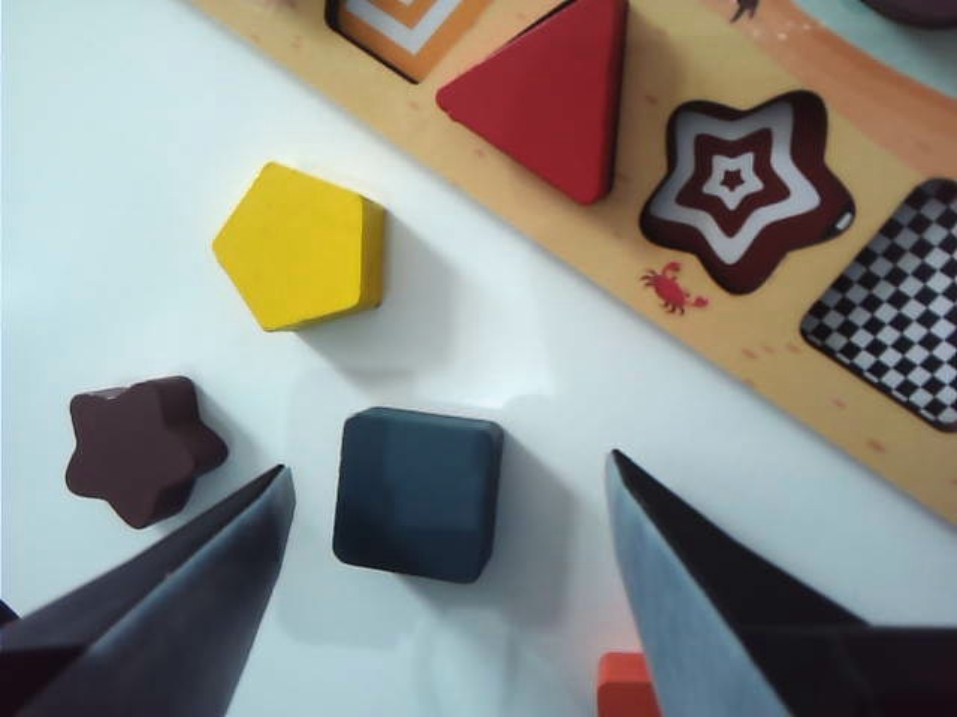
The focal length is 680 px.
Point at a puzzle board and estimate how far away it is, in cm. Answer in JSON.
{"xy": [769, 56], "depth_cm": 11.0}
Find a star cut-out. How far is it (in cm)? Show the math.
Location: (788, 205)
Opposite edges: (736, 109), (754, 289)
Size in the image = sqrt((754 - 736)**2 + (289 - 109)**2) = 181 px
True size ~ 3.1 cm
Depth = focal length * true size / size in the image = 680 * 3.1 / 181 = 11.6 cm
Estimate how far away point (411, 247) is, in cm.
14.5
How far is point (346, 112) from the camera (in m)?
0.143
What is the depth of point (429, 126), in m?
0.134
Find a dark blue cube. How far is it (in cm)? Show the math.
Location: (416, 501)
Opposite edges: (409, 574), (425, 413)
Size in the image = sqrt((425 - 409)**2 + (574 - 413)**2) = 162 px
True size ~ 3.3 cm
Depth = focal length * true size / size in the image = 680 * 3.3 / 162 = 13.9 cm
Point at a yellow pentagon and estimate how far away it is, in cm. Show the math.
Location: (296, 247)
Opposite edges: (214, 245), (381, 248)
Size in the image = sqrt((381 - 214)**2 + (248 - 245)**2) = 167 px
True size ~ 3.5 cm
Depth = focal length * true size / size in the image = 680 * 3.5 / 167 = 14.3 cm
